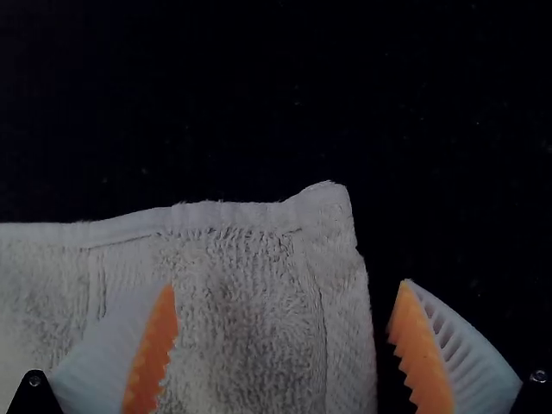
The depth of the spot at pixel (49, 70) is 0.191 meters.
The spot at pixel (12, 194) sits 0.179 meters from the camera.
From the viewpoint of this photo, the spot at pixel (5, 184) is 0.183 meters away.
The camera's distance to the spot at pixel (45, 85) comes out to 0.189 meters.
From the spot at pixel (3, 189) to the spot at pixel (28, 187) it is 0.020 meters.
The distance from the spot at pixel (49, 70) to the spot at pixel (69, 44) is 0.015 meters.
